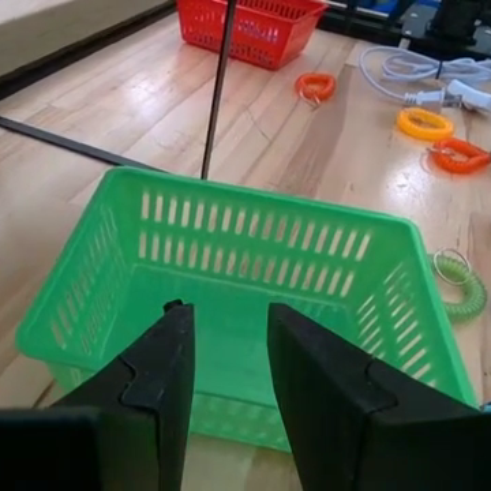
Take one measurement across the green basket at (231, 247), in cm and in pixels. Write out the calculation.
Real span ~ 11.4 cm
Edge pixels: (232, 438), (278, 195)
Span in pixels = sqrt((278 - 232)**2 + (438 - 195)**2) = 247 px
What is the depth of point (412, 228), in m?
0.210
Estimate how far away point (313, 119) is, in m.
0.421
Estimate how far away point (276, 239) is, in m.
0.230
